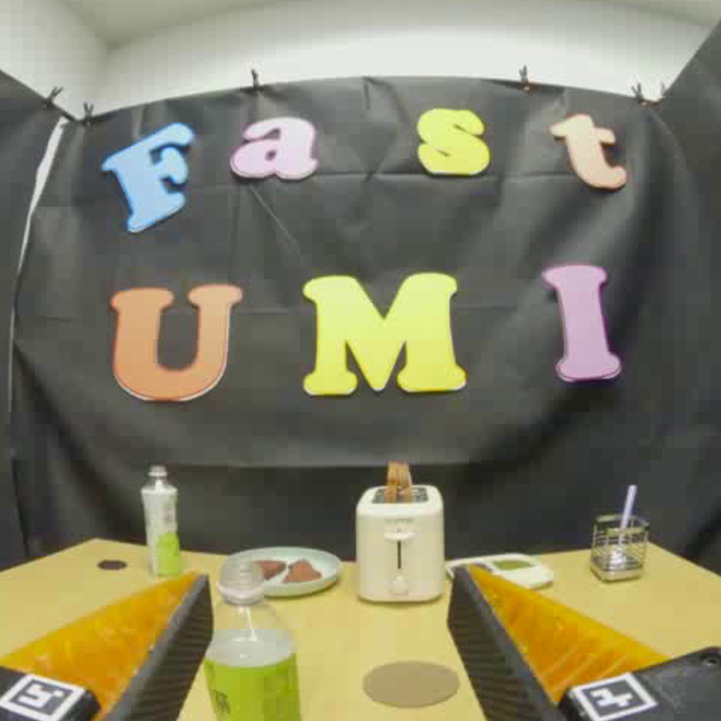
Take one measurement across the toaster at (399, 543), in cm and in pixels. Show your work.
Actual size ~ 12.1 cm
Edges: (356, 543), (444, 543)
Apparent size = 444 - 356 = 88 px
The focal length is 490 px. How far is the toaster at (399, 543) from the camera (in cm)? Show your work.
Distance from the camera = focal length * actual size / apparent size = 490 * 12.1 / 88 = 67.4 cm
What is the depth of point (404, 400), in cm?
96.3
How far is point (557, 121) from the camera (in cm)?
101.1
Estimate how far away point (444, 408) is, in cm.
95.2
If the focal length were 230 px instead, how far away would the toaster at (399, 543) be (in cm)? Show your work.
Distance from the camera = focal length * actual size / apparent size = 230 * 12.1 / 88 = 31.6 cm
